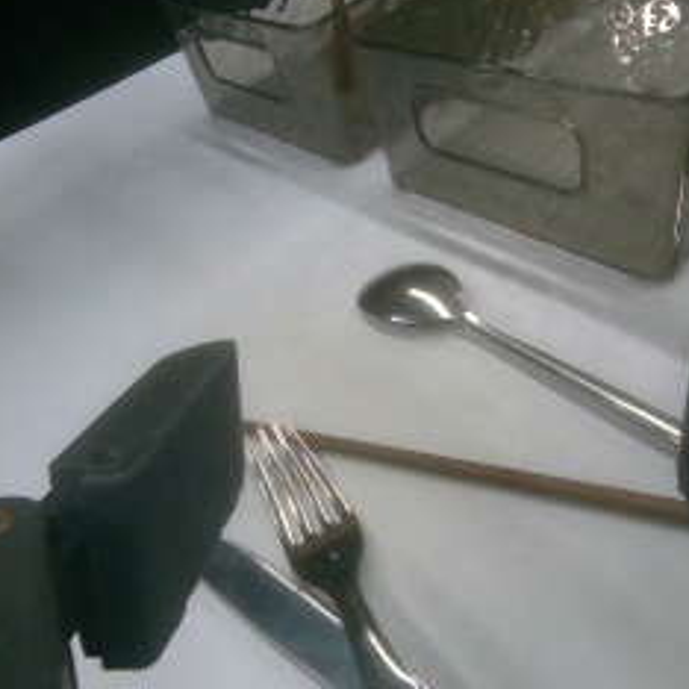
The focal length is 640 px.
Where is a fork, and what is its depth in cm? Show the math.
Position in the image: (310, 510)
Endpoints: (298, 575), (360, 549)
Apparent size = √((360 - 298)² + (575 - 549)²) = 67 px
Physical size ≈ 2.0 cm
Distance from the camera = focal length · physical size / apparent size = 640 · 2.0 / 67 = 19.1 cm
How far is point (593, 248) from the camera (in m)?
0.254
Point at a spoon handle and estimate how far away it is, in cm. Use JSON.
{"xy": [652, 422], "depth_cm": 20.5}
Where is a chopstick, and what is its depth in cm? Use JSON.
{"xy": [622, 502], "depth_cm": 18.6}
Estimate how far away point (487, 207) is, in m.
0.285
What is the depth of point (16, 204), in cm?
39.7
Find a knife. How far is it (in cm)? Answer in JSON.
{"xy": [295, 622], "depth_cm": 18.0}
